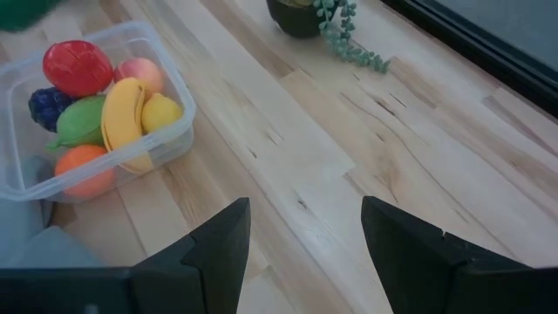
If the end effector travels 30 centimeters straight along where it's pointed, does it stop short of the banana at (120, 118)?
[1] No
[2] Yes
[1] No
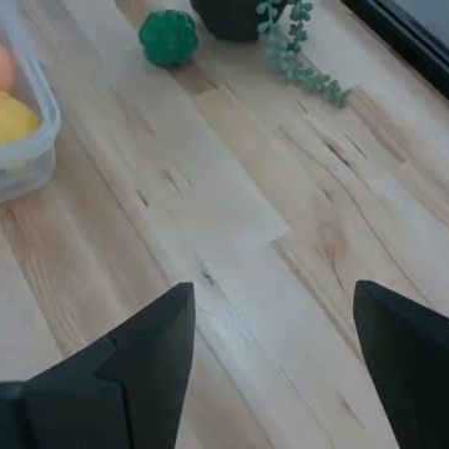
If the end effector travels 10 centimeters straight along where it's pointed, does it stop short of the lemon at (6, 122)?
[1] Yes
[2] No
[1] Yes
